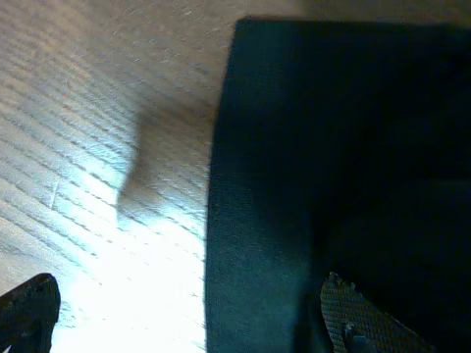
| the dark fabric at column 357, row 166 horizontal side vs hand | Right. |
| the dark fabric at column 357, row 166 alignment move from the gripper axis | Right by 63 millimeters, up by 24 millimeters. |
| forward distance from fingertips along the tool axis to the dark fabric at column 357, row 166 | 37 millimeters. |
